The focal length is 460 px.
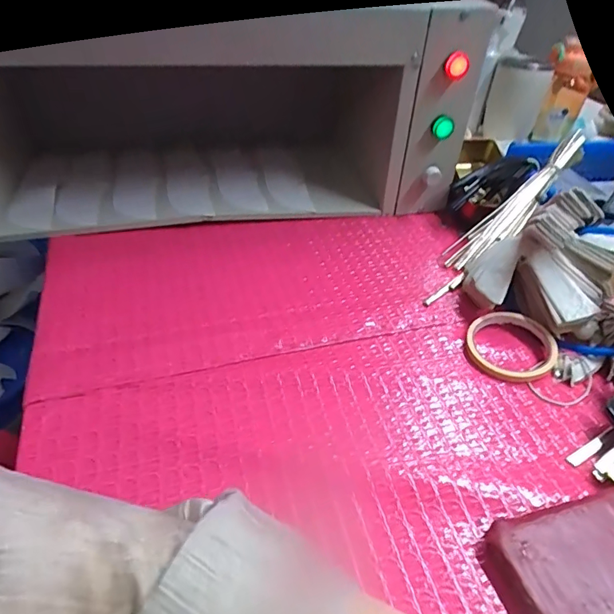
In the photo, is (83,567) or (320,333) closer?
(83,567)

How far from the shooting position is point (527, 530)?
0.34 meters

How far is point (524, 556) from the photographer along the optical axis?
0.32 metres

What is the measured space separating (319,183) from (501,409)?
0.74 m

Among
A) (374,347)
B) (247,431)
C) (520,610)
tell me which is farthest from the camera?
(374,347)

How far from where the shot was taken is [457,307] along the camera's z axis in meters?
0.56

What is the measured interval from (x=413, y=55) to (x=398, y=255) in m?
0.25

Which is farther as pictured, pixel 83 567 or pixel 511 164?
pixel 511 164

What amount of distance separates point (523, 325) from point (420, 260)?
0.537ft

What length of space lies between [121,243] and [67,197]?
122 millimetres

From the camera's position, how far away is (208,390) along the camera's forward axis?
439 mm

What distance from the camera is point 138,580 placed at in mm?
135

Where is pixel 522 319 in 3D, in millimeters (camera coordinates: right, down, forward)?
(245, 15, 520)

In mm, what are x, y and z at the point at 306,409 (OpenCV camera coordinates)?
(0, 97, 431)

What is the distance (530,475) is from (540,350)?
0.538ft

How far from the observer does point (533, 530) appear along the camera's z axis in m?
0.34

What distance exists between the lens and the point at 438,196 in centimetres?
70.2

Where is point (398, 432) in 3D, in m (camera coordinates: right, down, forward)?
(0.084, 0.114, 0.418)

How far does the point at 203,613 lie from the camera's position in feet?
0.43

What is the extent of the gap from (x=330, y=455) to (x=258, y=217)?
41.1 cm

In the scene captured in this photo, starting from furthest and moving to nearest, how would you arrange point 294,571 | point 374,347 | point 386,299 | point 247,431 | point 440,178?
point 440,178 > point 386,299 > point 374,347 > point 247,431 > point 294,571

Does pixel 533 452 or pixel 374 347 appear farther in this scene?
pixel 374 347

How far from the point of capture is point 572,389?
46.6 cm
